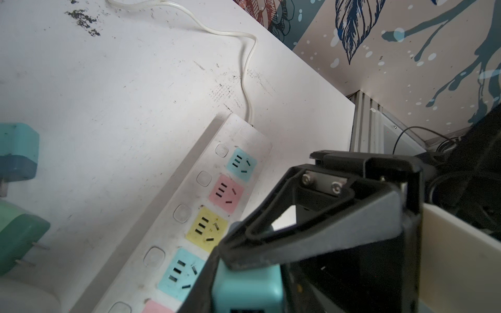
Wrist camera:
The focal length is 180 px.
If the camera turned toward the white power strip and badly overshot, from which edge of the view would the white power strip leave, right or left? Return JSON.
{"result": "right"}
If both were identical tools, which would look larger to this wrist camera, the white power strip or the blue cube socket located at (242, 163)? Return JSON.
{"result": "the white power strip"}
With two side-by-side cameras at this spot, which would have the smaller pixel offset between views: the white power strip or the blue cube socket? Return JSON.
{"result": "the blue cube socket"}
If this image were a map with north pointing down, which of the blue cube socket or the white power strip would lie further north? Return JSON.
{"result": "the white power strip"}
With pixel rows counted downward from the top edge, which has the smaller row number, the white power strip or the blue cube socket? Return JSON.
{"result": "the blue cube socket"}
If the wrist rolled 180 degrees so the camera is upside down, would the white power strip show up to the right or left of the blue cube socket? Return JSON.
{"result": "right"}
